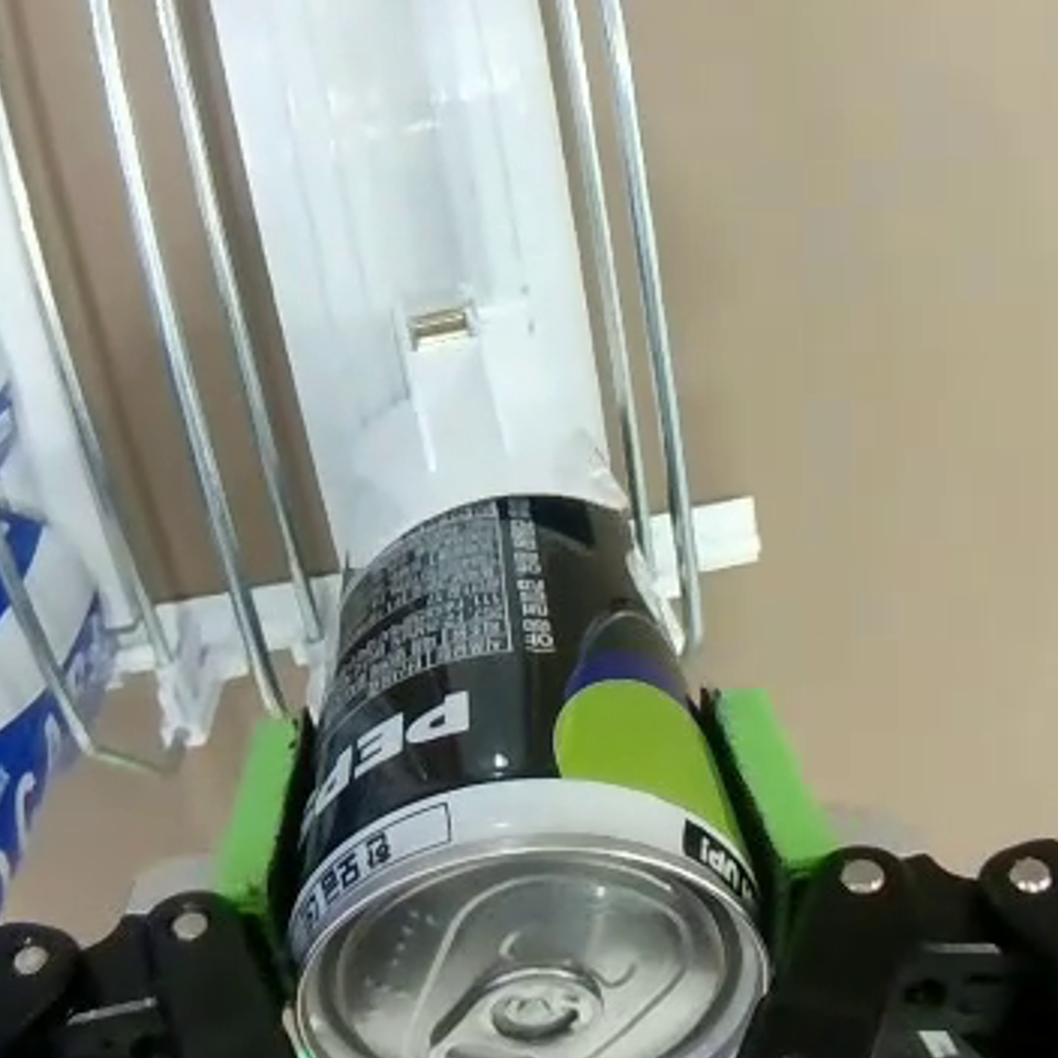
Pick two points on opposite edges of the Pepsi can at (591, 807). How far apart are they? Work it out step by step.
True size: about 5.4 cm
Opposite edges: (299, 807), (752, 807)
Apparent size = 752 - 299 = 453 px
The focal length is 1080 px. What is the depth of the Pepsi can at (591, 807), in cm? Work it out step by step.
Depth = focal length * true size / apparent size = 1080 * 5.4 / 453 = 12.9 cm
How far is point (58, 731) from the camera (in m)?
0.199
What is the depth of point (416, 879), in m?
0.104
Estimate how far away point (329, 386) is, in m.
0.231
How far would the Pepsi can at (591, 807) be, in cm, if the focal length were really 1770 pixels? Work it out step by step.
Depth = focal length * true size / apparent size = 1770 * 5.4 / 453 = 21.1 cm
